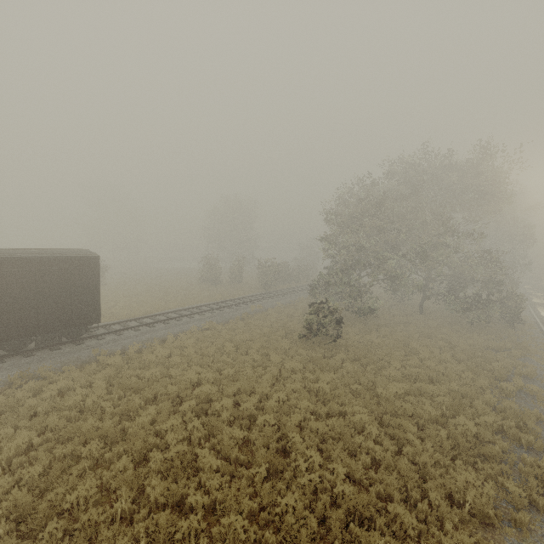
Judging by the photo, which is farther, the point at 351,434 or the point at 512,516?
the point at 351,434

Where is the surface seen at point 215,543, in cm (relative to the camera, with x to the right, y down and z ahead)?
(-123, 593, 594)

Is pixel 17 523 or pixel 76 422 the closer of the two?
pixel 17 523

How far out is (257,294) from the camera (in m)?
29.6

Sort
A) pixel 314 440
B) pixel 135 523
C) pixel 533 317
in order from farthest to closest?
pixel 533 317 → pixel 314 440 → pixel 135 523

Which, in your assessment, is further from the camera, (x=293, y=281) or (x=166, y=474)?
(x=293, y=281)

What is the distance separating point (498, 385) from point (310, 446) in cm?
1077

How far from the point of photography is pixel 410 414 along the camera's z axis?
10234 mm

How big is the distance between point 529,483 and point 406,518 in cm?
403

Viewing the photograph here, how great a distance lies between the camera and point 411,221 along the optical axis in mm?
22781

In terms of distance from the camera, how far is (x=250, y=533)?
5910 mm

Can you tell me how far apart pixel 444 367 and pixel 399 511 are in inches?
435

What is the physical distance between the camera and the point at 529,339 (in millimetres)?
20641

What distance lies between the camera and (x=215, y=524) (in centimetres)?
643

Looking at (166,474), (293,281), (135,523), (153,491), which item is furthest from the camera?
(293,281)

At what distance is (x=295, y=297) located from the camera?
31062 mm

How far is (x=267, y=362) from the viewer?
14.3 m

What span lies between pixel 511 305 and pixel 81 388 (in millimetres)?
30148

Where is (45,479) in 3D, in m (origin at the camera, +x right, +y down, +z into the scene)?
(-6.08, 5.58, 7.30)

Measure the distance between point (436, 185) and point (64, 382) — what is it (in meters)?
28.0

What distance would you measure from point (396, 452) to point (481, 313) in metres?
18.2
